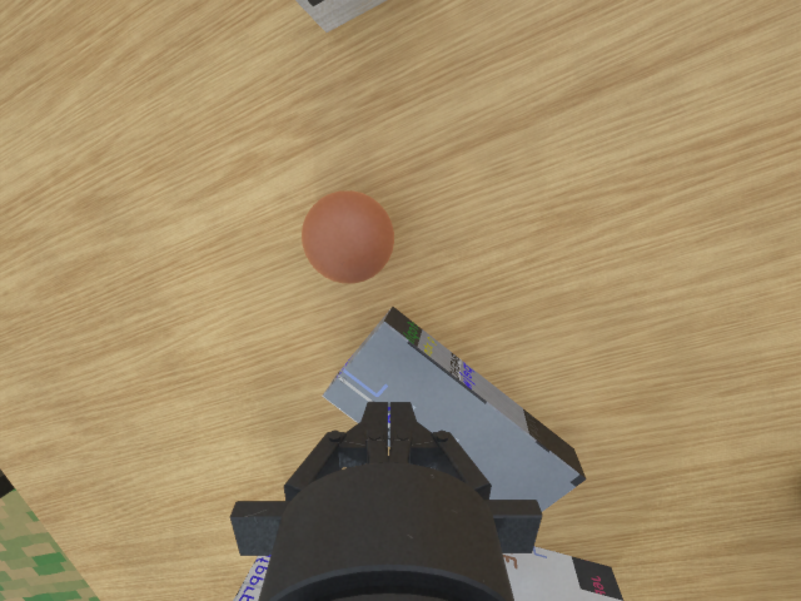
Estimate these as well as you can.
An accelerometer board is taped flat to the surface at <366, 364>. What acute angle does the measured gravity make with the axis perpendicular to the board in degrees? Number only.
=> 0
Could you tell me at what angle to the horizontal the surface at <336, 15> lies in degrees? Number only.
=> 90
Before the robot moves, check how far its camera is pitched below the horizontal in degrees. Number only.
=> 70
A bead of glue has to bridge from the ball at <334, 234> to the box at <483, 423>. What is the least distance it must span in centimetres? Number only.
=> 2.2
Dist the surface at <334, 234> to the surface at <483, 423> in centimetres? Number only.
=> 11.9
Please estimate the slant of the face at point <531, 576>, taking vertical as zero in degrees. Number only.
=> 0
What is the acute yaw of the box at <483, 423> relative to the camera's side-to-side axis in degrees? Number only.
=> 37
